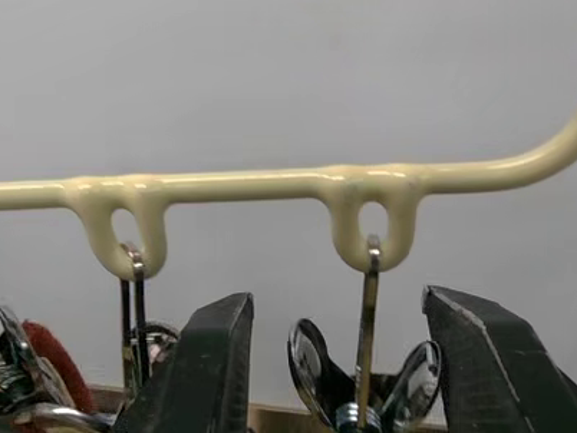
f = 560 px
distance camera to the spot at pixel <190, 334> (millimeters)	79
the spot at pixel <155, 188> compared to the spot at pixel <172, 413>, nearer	spot at pixel <172, 413>
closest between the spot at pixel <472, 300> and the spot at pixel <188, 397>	spot at pixel <188, 397>
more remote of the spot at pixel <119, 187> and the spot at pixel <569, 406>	spot at pixel <119, 187>
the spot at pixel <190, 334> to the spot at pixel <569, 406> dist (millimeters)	50
